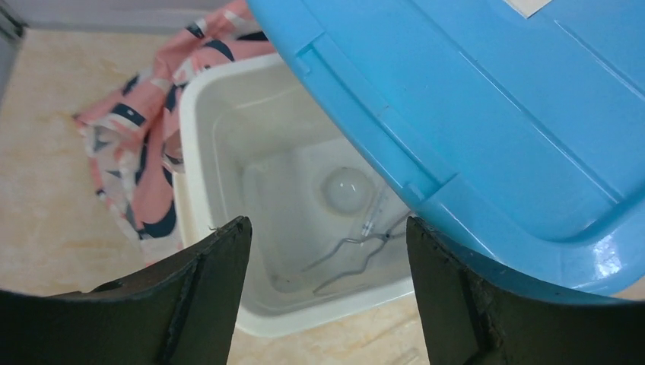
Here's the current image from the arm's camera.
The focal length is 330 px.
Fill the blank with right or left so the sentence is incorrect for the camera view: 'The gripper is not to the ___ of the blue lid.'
left

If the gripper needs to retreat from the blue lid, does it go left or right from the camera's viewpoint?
left

